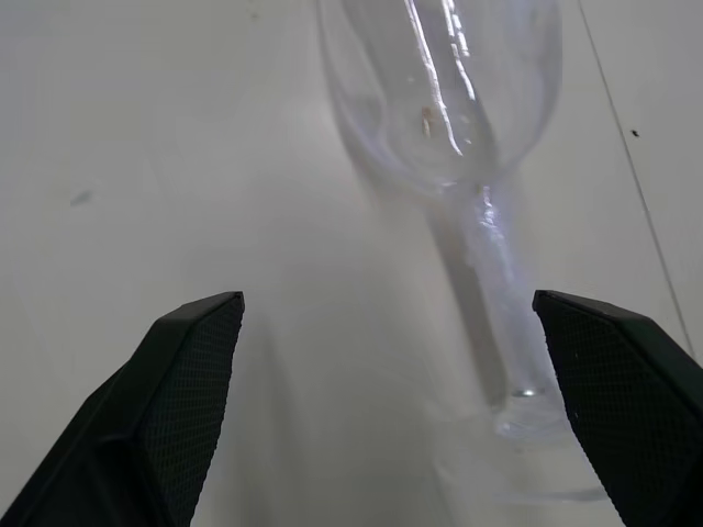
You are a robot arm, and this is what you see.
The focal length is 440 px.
The point at (643, 174) appears at a camera distance of 21.9 cm.
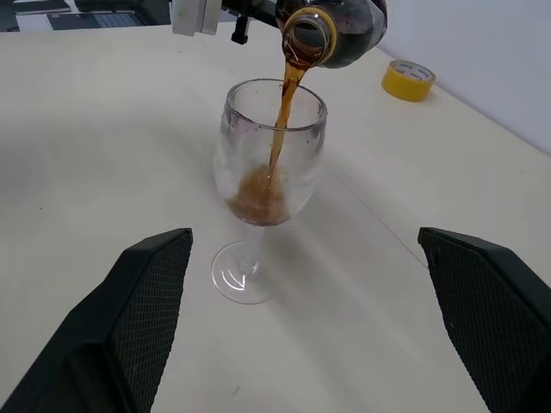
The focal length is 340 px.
The point at (216, 228) appears at a camera distance of 34.8 cm.
